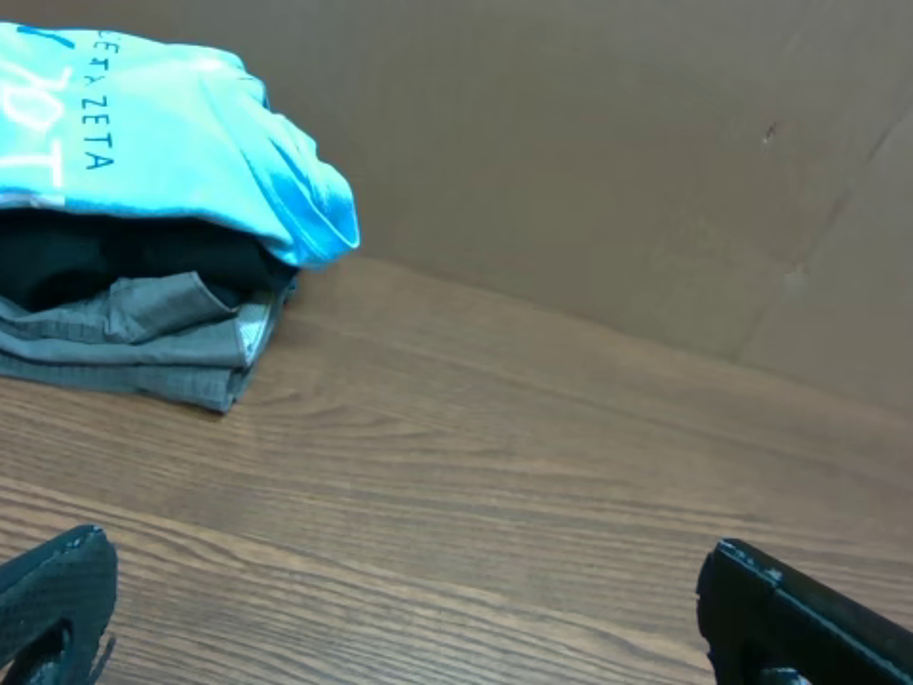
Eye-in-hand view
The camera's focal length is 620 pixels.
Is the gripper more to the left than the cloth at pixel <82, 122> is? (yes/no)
no
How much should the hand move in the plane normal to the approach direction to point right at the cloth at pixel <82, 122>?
left 0.184 m; up 0.032 m
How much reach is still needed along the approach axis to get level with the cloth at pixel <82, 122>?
0.292 m
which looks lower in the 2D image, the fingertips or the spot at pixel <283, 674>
the spot at pixel <283, 674>
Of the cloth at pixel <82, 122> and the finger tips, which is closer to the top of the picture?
the cloth at pixel <82, 122>
